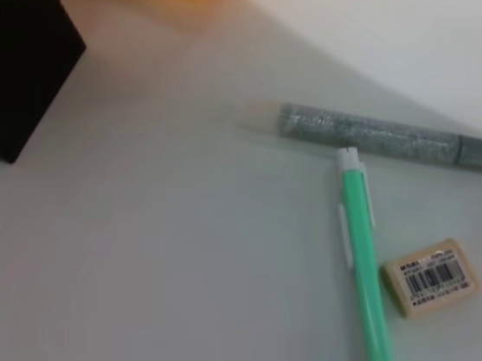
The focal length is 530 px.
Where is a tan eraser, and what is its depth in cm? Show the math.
Pixel: (429, 279)
Endpoints: (393, 294), (469, 264)
Apparent span = √((469 − 393)² + (294 − 264)²) = 82 px
Real span ≈ 3.3 cm
Depth = focal length × real span ÷ apparent span = 530 × 3.3 ÷ 82 = 21.3 cm
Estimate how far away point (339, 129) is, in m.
0.24
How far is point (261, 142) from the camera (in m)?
0.25
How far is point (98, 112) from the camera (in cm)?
25.2
